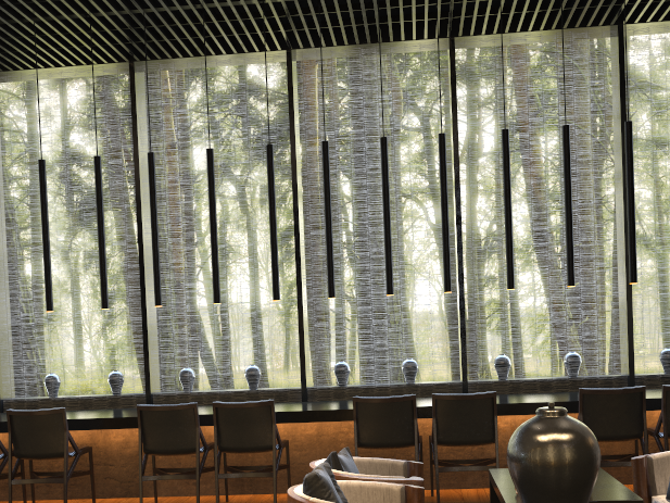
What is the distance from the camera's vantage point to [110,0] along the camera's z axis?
7790 millimetres

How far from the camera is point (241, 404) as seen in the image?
692 centimetres

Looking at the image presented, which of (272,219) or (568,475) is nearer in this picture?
(568,475)

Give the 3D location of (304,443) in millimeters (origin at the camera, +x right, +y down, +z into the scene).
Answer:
(-247, 1560, 7695)

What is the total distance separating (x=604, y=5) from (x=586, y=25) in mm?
344

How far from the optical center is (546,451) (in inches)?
122

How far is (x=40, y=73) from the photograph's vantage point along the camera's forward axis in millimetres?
9533

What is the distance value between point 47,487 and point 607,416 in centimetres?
455

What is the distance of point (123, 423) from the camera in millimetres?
7496

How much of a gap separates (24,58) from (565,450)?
7.48 meters

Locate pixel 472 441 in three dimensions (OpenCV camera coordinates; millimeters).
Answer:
(1001, 1375, 6875)

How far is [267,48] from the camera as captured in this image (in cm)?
911

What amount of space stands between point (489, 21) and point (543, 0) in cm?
50

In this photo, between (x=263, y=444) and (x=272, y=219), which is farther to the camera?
(x=272, y=219)

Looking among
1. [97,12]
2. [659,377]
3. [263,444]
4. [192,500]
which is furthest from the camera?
[659,377]

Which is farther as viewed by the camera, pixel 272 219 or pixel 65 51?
pixel 65 51

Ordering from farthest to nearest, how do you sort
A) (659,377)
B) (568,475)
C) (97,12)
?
(659,377), (97,12), (568,475)

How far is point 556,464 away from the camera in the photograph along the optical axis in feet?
10.1

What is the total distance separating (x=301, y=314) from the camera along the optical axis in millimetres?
8991

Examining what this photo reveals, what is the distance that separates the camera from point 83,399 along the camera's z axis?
9.18 m

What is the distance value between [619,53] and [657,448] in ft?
11.8

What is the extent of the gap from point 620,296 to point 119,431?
15.5 ft

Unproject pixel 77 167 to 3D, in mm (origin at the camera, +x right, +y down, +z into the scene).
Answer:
(-2471, -791, 9358)
